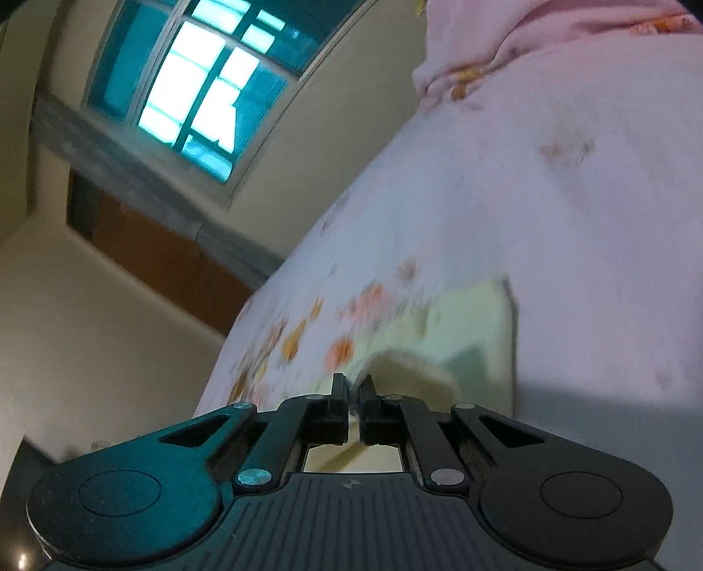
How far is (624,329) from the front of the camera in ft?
0.390

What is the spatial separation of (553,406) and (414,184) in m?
0.409

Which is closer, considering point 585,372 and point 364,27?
point 585,372

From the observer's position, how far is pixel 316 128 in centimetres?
146.3

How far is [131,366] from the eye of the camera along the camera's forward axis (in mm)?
2185

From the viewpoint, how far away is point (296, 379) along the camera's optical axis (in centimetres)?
45.7

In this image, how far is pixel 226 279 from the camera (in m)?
2.248

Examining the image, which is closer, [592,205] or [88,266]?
[592,205]

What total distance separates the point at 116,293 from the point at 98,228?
0.599m

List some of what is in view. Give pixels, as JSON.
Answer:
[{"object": "cloth", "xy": [466, 325]}]

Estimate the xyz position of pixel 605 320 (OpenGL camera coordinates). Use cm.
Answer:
(13.2, -0.7, -13.1)

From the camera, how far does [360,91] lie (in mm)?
1300

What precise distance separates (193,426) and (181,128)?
7.099 feet

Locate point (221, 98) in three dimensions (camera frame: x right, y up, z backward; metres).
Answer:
(-0.723, 1.177, -1.474)

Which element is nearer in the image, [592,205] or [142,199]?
[592,205]

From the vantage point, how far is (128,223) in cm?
203.8

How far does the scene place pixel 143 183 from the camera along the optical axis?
1.649 metres

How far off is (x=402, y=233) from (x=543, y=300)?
0.260m
